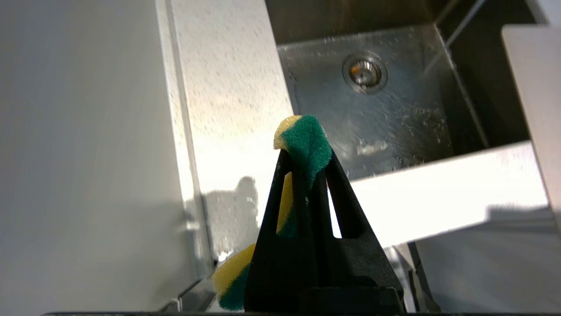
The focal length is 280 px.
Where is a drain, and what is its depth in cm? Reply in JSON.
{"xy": [365, 71], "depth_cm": 73.9}
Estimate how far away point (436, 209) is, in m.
0.424
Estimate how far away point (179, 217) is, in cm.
33.0
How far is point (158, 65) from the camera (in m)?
0.364
